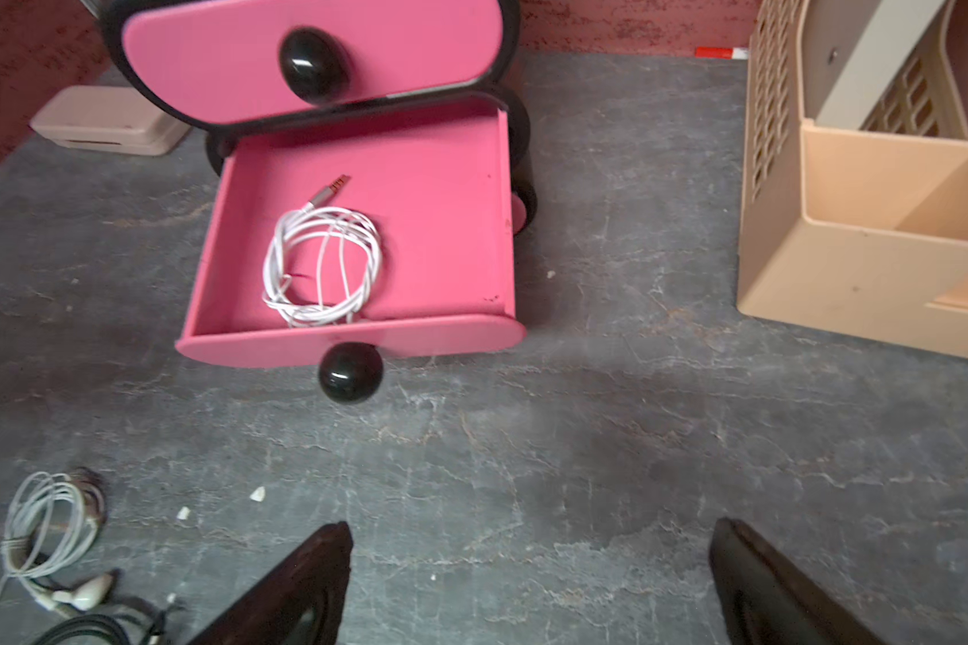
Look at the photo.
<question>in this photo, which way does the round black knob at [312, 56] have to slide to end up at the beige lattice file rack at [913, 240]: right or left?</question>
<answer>right</answer>
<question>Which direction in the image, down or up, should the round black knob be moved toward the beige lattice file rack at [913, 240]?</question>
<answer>down</answer>
